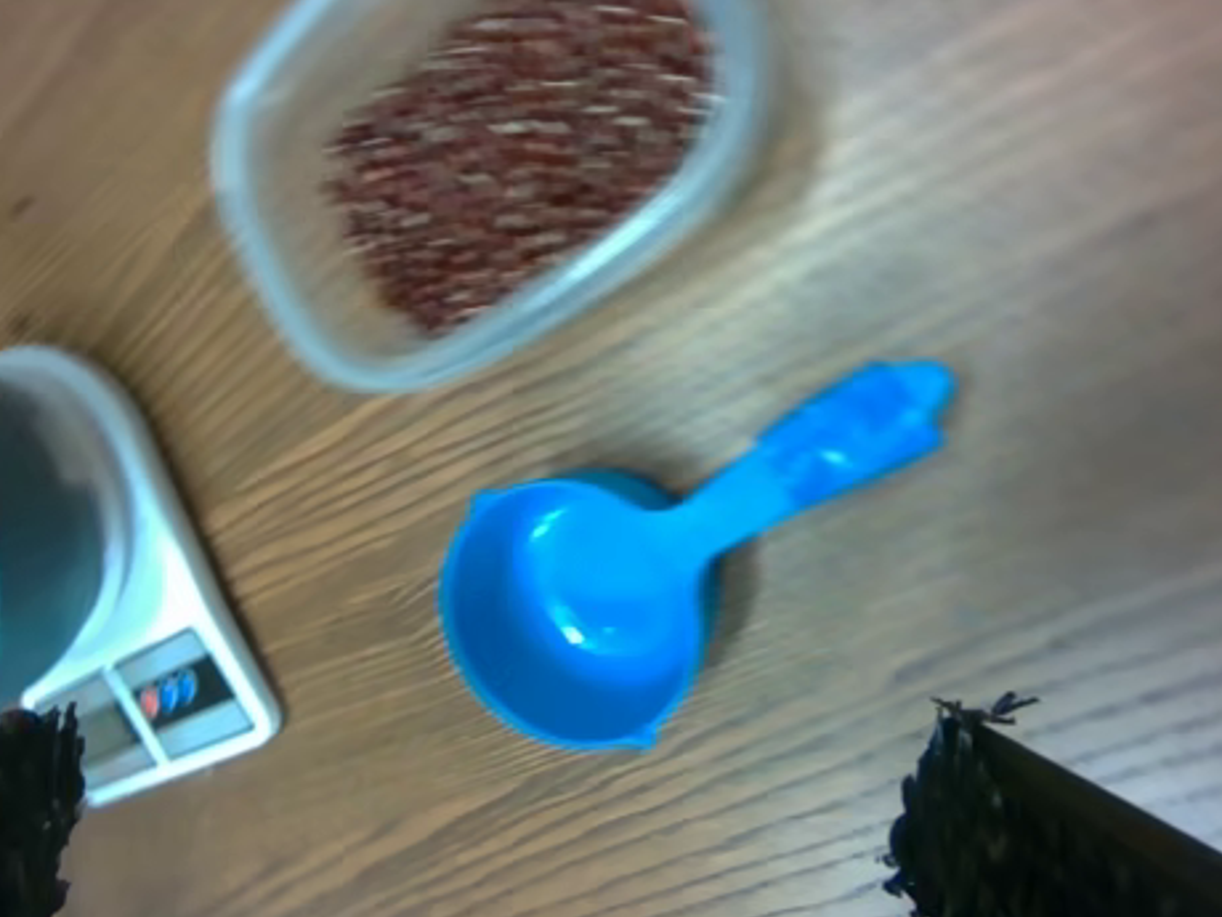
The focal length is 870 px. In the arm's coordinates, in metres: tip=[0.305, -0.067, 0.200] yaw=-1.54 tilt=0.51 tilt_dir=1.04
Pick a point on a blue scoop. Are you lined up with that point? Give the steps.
Blue scoop: pixel (580, 554)
Where the gripper would land: (761, 476)
Gap right in the picture ≈ -0.062 m
Gap up in the picture ≈ -0.038 m
Picture right, in the arm's axes = (cos(yaw), sin(yaw)) = (cos(-1.54), sin(-1.54)) = (0.031, -1.000)
Picture up, in the arm's axes = (-sin(yaw), cos(yaw)) = (1.000, 0.031)
Move = gap right * picture right + gap up * picture up = -0.062 * (0.031, -1.000) + (-0.038) * (1.000, 0.031) = (-0.040, 0.061) m
Target = tip + move = (0.305, -0.067) + (-0.040, 0.061) = (0.265, -0.006) m
Distance to move = sqrt((-0.040)^2 + 0.061^2) = 0.073 m
Lined up (within 0.02 m)? 0.073 >= 0.02, so no
